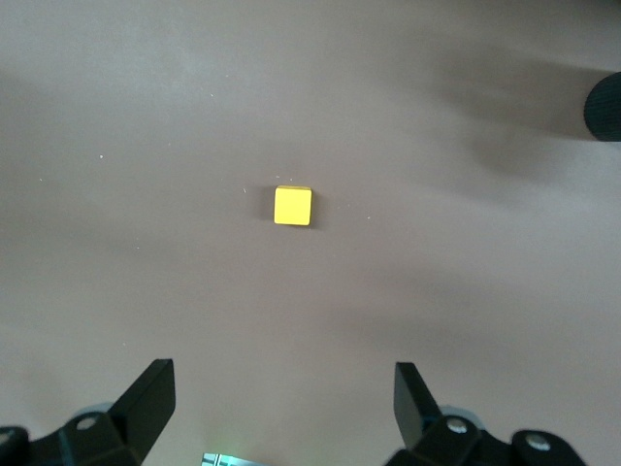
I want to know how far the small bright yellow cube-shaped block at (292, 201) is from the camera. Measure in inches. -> 20.5in
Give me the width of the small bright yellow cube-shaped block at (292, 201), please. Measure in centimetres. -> 5.0cm
